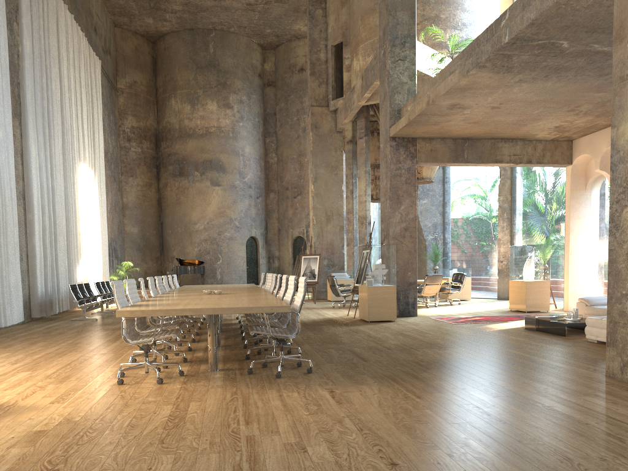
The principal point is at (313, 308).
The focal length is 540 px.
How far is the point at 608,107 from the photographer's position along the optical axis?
953 centimetres

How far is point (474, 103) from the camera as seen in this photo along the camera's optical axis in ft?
30.2

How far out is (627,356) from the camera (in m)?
4.99

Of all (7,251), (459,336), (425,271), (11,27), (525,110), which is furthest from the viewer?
(425,271)

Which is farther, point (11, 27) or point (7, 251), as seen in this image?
point (11, 27)

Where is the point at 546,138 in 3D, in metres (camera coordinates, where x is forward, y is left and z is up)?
(11.88, -5.13, 3.74)

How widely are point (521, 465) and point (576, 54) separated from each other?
6325mm

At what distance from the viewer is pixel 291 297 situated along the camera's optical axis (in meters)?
6.52

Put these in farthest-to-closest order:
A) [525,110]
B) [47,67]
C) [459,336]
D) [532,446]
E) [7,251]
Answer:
[47,67] > [7,251] > [525,110] > [459,336] > [532,446]

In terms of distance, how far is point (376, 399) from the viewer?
454cm

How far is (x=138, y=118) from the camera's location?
24.0 meters

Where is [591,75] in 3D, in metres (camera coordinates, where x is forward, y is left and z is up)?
(7.89, -4.06, 3.41)

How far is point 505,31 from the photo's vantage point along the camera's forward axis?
21.8 ft

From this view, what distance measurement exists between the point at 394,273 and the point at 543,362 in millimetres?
51388

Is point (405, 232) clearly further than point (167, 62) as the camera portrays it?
No

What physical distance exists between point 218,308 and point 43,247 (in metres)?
9.74

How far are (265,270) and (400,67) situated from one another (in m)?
15.6

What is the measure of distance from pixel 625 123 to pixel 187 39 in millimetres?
22714

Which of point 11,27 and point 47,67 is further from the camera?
point 47,67

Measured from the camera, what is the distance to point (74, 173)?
1555 cm

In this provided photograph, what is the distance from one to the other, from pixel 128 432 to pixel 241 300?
264cm

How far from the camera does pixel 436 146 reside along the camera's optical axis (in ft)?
38.1

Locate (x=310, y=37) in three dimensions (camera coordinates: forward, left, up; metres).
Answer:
(17.94, 0.13, 9.01)
